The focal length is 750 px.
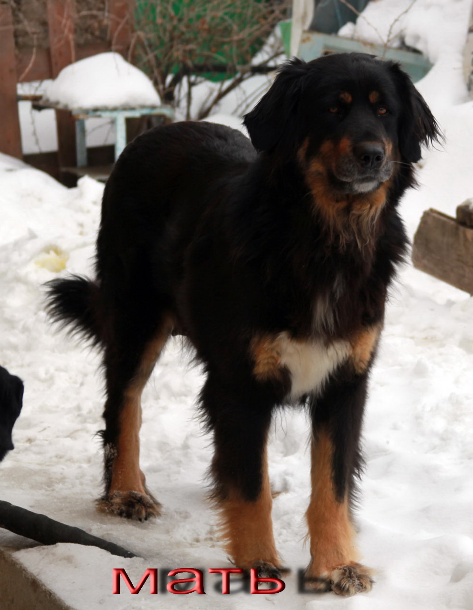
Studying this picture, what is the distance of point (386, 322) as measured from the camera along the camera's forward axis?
5113 mm

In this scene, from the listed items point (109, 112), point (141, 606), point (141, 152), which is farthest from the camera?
point (109, 112)

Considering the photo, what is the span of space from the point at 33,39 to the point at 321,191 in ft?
21.1

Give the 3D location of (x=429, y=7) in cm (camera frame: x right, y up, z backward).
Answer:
(199, 307, -779)

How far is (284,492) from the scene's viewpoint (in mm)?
3416

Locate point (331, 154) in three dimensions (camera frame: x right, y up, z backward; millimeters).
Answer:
(308, 489, -2445)

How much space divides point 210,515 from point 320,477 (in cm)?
79

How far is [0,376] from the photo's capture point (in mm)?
2584

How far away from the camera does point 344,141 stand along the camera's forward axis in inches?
94.5

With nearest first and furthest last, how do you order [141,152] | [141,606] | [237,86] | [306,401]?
[141,606], [306,401], [141,152], [237,86]

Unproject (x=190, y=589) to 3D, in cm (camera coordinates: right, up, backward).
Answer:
(-15, -95, -251)

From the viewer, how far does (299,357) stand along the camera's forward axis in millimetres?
2547

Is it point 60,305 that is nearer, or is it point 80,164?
point 60,305

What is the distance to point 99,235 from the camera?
144 inches

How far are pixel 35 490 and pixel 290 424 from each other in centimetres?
132

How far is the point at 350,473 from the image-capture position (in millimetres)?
2777

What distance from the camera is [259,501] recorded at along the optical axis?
262 cm

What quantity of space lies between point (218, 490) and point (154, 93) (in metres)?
6.15

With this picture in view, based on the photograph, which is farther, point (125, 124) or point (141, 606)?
point (125, 124)

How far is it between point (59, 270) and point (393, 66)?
3.45 meters

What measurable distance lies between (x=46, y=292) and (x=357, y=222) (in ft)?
6.39

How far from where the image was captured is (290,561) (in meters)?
2.86

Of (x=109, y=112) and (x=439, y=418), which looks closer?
(x=439, y=418)
